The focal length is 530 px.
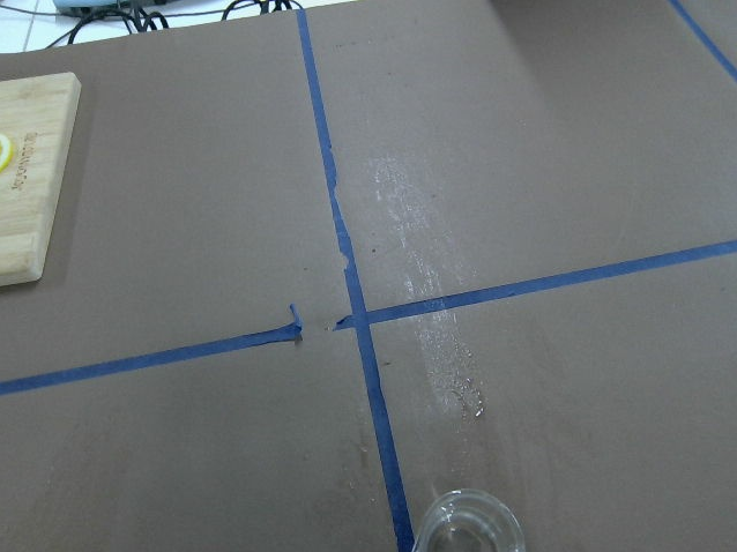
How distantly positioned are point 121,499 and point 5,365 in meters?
0.14

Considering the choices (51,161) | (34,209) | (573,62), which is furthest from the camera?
(573,62)

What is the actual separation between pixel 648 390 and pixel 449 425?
132 millimetres

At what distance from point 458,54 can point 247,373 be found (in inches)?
17.52

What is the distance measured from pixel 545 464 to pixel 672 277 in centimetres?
18.7

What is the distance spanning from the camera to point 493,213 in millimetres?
453

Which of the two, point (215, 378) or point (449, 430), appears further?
point (215, 378)

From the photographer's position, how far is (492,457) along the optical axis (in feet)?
1.06

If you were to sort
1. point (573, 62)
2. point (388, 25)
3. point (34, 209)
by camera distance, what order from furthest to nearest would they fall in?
1. point (388, 25)
2. point (573, 62)
3. point (34, 209)

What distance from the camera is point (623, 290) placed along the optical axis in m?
0.40

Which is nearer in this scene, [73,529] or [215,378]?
[73,529]

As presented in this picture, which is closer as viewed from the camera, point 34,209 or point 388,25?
point 34,209

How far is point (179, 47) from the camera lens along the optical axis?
638 millimetres

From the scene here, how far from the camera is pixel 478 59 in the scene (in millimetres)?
604

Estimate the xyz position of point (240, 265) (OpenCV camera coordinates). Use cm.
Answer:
(-10.2, -0.9, 42.6)

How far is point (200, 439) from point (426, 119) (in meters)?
0.37

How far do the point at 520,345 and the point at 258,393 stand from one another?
18.2 centimetres

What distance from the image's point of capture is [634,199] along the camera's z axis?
45.6 cm

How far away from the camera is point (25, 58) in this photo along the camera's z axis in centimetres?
63.5

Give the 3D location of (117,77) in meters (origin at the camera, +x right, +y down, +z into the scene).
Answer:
(-0.283, -0.223, 0.600)

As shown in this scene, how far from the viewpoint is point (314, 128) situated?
53.5cm

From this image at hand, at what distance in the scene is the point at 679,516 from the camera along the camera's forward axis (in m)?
0.30

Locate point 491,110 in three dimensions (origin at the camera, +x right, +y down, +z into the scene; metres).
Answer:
(0.125, -0.169, 0.543)
